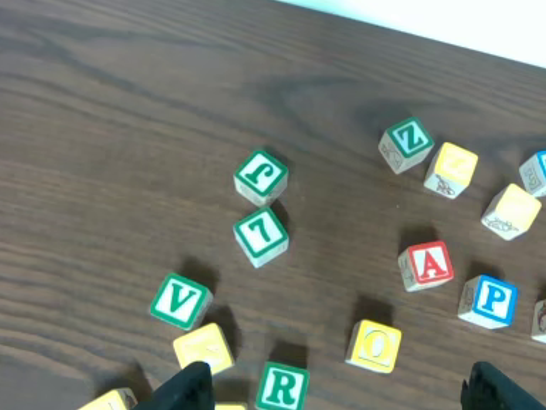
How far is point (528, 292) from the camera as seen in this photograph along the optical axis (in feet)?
1.137

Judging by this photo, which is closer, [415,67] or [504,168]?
[504,168]

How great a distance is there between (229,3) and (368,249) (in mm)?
260

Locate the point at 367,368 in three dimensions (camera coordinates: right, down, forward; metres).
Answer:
(0.064, 0.111, 0.305)

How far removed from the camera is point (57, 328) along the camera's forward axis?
0.341 m

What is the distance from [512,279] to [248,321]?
0.213 m

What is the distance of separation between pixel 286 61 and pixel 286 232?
0.557 ft

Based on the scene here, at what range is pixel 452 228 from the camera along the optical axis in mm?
365

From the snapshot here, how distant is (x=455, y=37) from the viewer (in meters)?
0.423

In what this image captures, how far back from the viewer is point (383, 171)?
15.06 inches

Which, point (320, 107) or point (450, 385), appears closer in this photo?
point (450, 385)

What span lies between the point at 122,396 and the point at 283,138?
8.82 inches

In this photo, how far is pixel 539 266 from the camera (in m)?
0.354

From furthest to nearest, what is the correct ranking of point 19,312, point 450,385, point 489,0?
point 489,0 > point 19,312 > point 450,385

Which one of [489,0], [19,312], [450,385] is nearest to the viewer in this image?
[450,385]

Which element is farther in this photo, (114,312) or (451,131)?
(451,131)

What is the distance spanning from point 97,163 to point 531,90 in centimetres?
38.8

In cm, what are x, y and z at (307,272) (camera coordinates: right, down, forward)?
(2.7, 5.2, 35.4)

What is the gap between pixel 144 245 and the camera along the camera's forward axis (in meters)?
0.361

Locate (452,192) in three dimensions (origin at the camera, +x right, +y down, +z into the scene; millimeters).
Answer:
(148, -10, 365)

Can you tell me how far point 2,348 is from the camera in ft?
1.105

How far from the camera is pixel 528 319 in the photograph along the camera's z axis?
339 mm

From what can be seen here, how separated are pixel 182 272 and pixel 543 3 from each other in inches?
14.48
